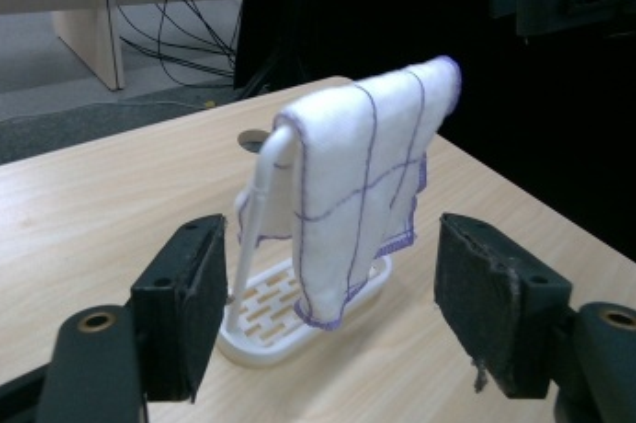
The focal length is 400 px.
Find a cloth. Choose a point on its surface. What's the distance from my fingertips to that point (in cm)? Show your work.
Where the fingertips would meet: at (335, 240), depth ~ 11.4 cm
Cloth: at (348, 179), depth ~ 19.2 cm
Forward = object depth - fingertip depth = 19.2 - 11.4 = 7.8 cm
Right of the fingertips ~ 1.3 cm
Down from the fingertips ~ -2.4 cm
Distance = sqrt(forward**2 + right**2 + down**2) = sqrt(7.8**2 + 1.3**2 + (-2.4)**2) = 8.3 cm
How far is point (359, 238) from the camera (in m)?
0.23
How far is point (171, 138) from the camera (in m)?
0.45
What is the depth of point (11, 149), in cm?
125.5
